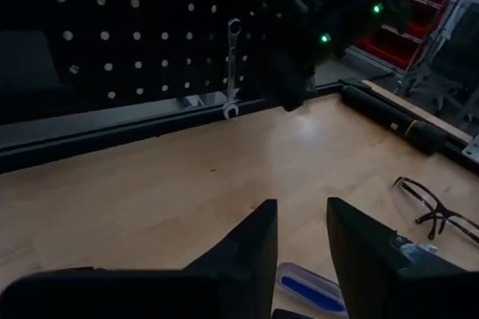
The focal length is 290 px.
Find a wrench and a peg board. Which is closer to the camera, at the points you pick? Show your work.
Wrench: pixel (233, 30), depth ~ 38.9 cm
Peg board: pixel (138, 50), depth ~ 31.7 cm
Comparison: 31.7 < 38.9
Closer to the camera: peg board
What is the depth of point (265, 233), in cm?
7.4
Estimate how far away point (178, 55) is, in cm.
35.6
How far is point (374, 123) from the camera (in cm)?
58.6
